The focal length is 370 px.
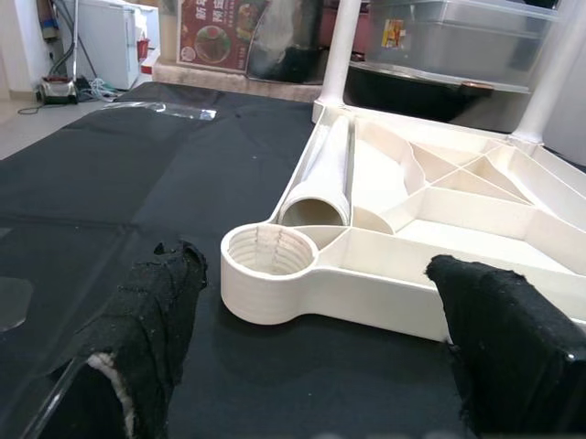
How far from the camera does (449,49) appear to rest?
719 mm

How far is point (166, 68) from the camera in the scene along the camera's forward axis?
0.930 meters

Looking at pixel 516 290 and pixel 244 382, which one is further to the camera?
pixel 244 382

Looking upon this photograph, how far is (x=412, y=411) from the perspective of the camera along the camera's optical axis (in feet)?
0.575

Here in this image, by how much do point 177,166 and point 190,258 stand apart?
1.019 feet

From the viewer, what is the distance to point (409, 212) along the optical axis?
32.5cm

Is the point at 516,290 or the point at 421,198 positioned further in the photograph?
the point at 421,198

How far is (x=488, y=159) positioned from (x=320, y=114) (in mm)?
232

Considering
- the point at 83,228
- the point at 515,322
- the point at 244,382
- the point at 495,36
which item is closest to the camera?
the point at 515,322

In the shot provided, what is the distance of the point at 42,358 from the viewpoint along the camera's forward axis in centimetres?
17.0

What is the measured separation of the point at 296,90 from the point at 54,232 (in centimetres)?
87.6

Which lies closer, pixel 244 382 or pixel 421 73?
pixel 244 382

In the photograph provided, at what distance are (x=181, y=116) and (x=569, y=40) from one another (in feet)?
1.879

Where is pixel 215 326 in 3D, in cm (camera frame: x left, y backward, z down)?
(4.4, -20.1, 5.9)

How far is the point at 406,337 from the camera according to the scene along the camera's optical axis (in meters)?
0.217

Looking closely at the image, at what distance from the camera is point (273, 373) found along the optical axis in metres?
0.181

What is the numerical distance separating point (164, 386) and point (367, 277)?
138 mm

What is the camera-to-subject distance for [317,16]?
1.017 m

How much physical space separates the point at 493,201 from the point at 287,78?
0.812 m

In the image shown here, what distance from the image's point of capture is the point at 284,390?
0.174 m

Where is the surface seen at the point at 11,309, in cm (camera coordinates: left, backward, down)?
(14.7, -19.1, 4.7)

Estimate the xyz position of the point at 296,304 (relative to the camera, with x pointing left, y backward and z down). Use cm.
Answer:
(0.0, -20.6, 4.7)

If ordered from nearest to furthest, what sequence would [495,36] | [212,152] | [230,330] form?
[230,330], [212,152], [495,36]
